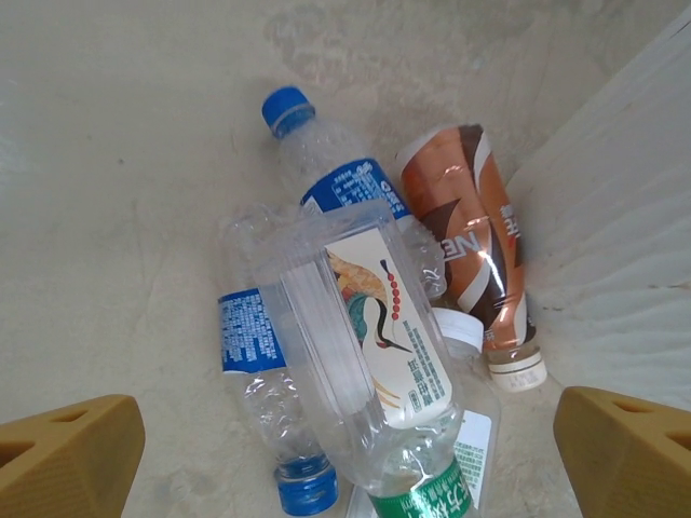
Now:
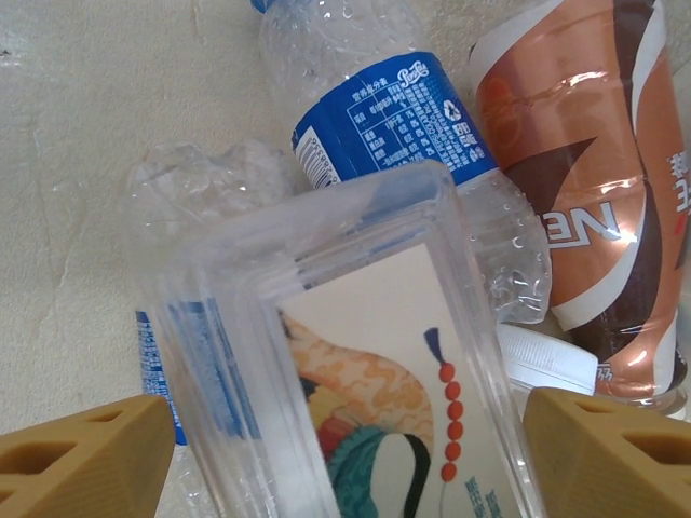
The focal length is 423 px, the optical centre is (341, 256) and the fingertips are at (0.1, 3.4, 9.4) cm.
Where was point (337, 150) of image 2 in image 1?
[327, 207]
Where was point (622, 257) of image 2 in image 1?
[484, 260]
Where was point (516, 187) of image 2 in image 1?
[423, 225]
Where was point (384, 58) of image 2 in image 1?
[349, 161]
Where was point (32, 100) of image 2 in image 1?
[136, 188]
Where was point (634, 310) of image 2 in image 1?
[497, 291]
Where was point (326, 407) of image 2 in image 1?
[344, 283]
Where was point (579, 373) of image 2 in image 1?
[470, 328]
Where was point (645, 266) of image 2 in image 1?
[497, 265]
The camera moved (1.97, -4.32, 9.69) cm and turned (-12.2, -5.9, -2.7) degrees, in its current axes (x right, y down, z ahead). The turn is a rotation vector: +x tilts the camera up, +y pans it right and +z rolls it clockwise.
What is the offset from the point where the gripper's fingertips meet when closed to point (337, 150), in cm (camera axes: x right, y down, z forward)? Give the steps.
Same point in image 1: (327, 207)
Lens distortion: small
Without the rotation = (327, 207) rotated by (12.2, 5.9, 2.7) degrees = (376, 112)
Shift in x = 376 − 337 = 39 px
Pixels from centre = 376 − 341 = 35 px
Depth = (focal length × move right − pixels from centre × move ahead) / shift = (423 × 1.97 − 35 × 9.69) / 39 = (833.31 − 339.15) / 39 = 494.16 / 39 = 12.7 cm
Right of the camera = (x − centre x) × depth / focal length = (337 − 341) × 12.7 / 423 = -0.1 cm
Down from the camera = (y − centre y) × depth / focal length = (150 − 256) × 12.7 / 423 = -3.2 cm
From the fingertips = (right, down, depth) − fingertips = (-0.1, -3.2, 12.7) − (0.1, 3.4, 9.4) = (-0.2, -6.6, 3.3) cm
If I closed now, would that point be between the fingertips? no
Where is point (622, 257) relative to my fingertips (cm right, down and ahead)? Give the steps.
Same point in image 1: (484, 260)
Lens distortion: small
Without the rotation = (484, 260) rotated by (12.2, 5.9, 2.7) degrees = (540, 175)
Shift in x = 540 − 622 = -82 px
Pixels from centre = 540 − 341 = 199 px
Depth = (focal length × move right − pixels from centre × move ahead) / shift = (423 × 1.97 − 199 × 9.69) / (-82) = (833.31 − 1928.31) / (-82) = -1095 / (-82) = 13.4 cm
Right of the camera = (x − centre x) × depth / focal length = (622 − 341) × 13.4 / 423 = 8.9 cm
Down from the camera = (y − centre y) × depth / focal length = (257 − 256) × 13.4 / 423 = 0.0 cm
From the fingertips = (right, down, depth) − fingertips = (8.9, 0.0, 13.4) − (0.1, 3.4, 9.4) = (8.8, -3.4, 4.0) cm
If I closed now, would that point be between the fingertips? no
